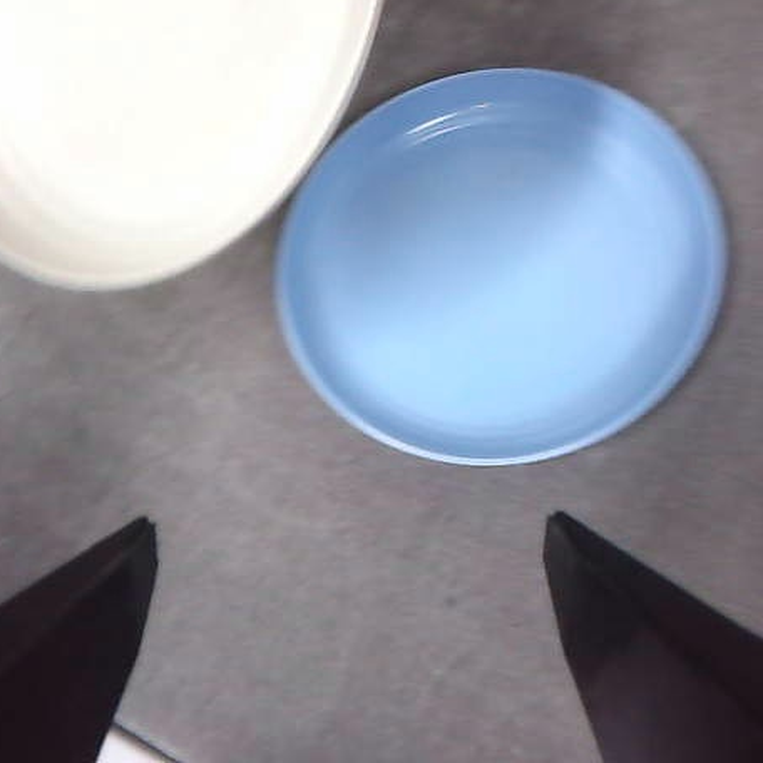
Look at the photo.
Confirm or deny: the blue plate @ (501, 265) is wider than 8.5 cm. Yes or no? Yes
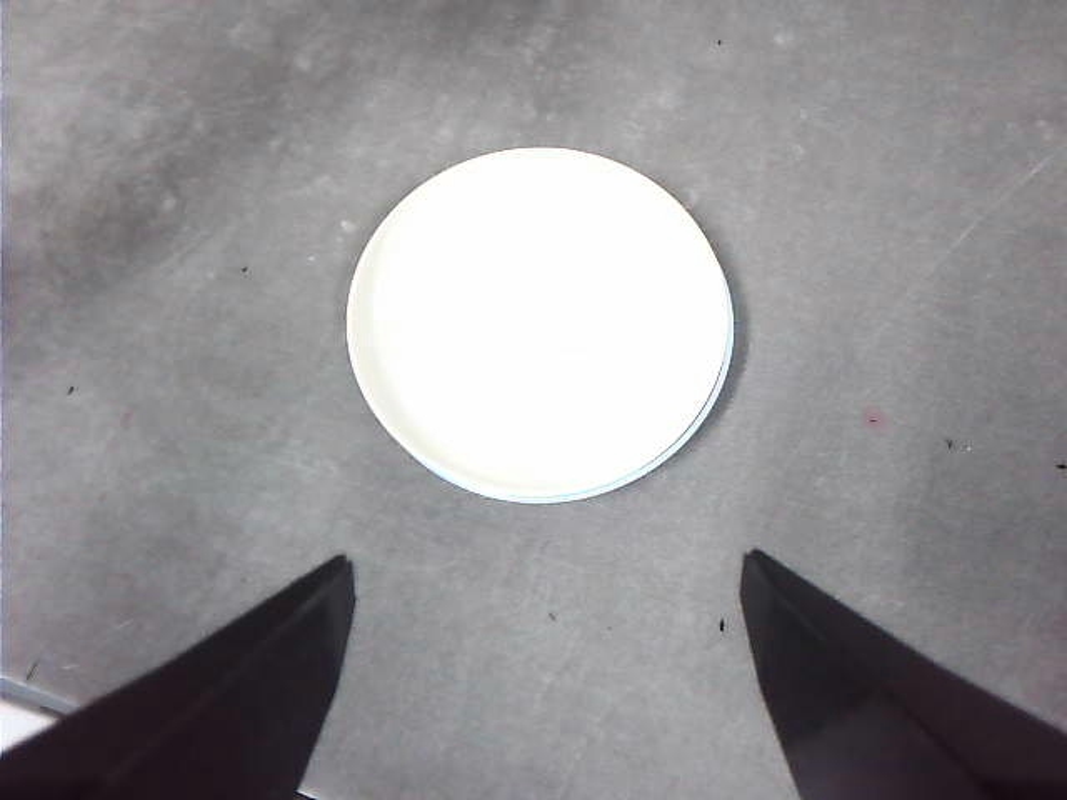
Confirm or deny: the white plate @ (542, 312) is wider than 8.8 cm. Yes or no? Yes
